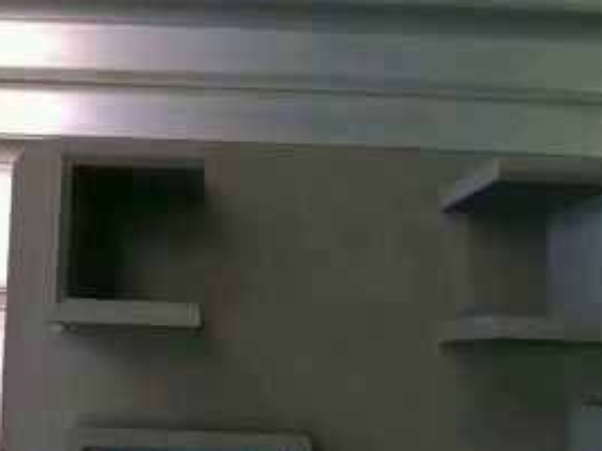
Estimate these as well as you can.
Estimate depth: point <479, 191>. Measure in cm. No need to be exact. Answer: About 21 cm from the camera.
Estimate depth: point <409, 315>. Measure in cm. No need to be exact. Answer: 23 cm or so.
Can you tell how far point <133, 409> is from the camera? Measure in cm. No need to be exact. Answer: Close to 22 cm.
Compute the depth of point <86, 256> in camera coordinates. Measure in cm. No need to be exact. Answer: Roughly 20 cm.
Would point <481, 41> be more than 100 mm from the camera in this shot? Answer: yes
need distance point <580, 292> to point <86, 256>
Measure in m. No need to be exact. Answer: I'd say 0.11 m.
